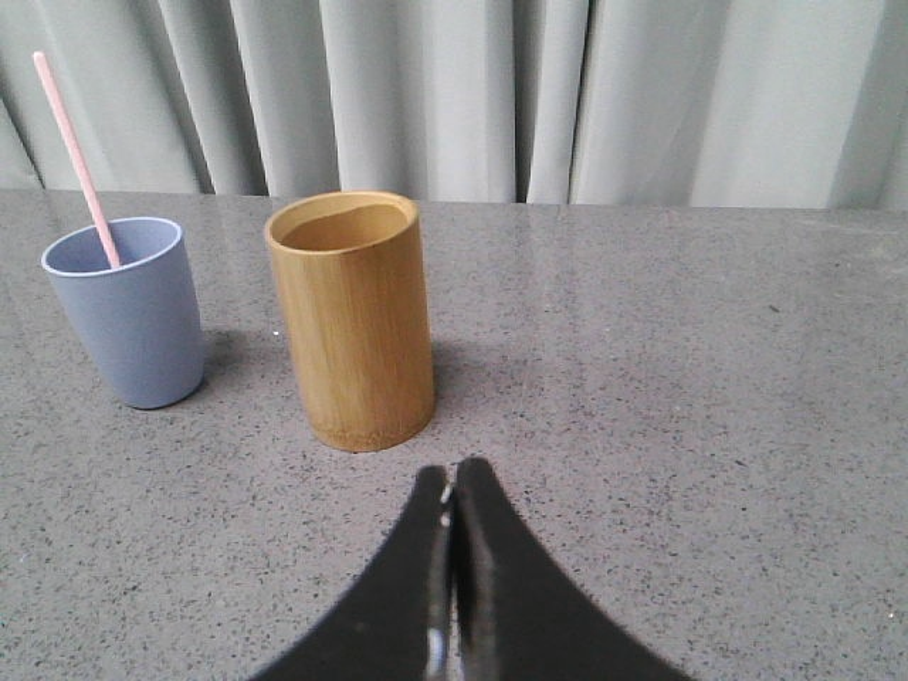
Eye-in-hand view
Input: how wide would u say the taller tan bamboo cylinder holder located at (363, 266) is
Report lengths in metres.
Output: 0.074 m
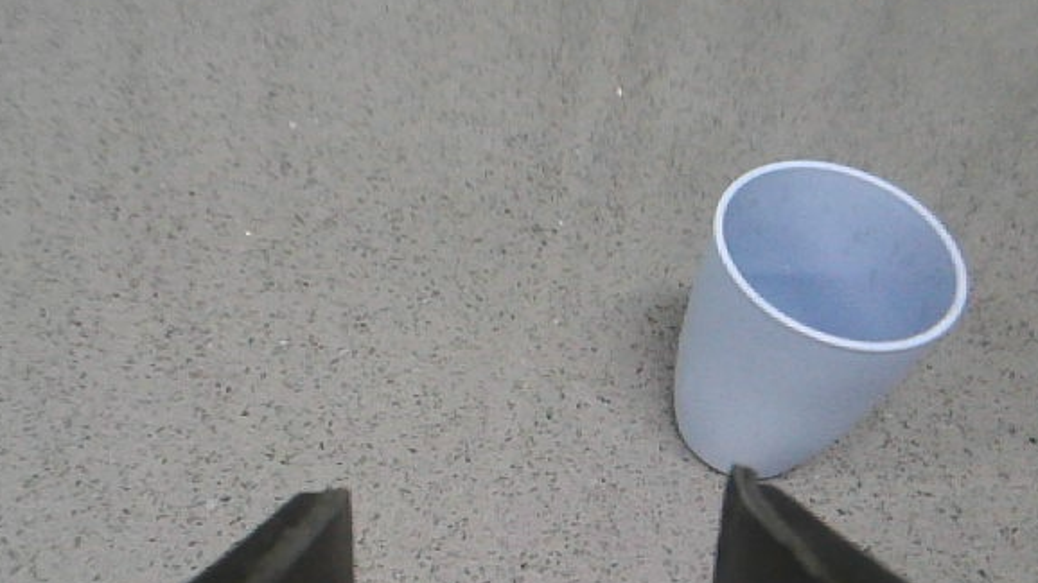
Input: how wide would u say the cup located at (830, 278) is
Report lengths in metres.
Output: 0.072 m
